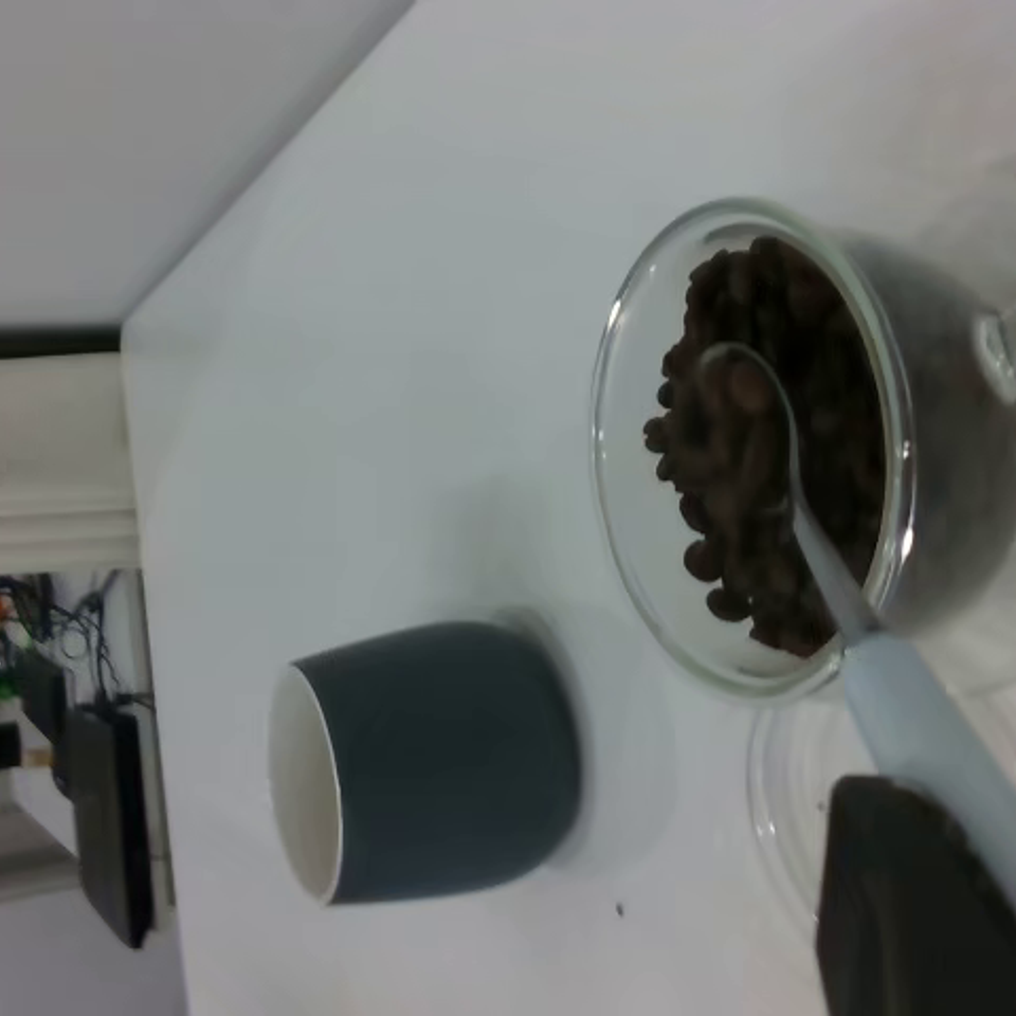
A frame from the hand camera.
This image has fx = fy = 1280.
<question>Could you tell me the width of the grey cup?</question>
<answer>around 0.111 m</answer>
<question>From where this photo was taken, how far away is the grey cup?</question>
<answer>around 0.398 m</answer>
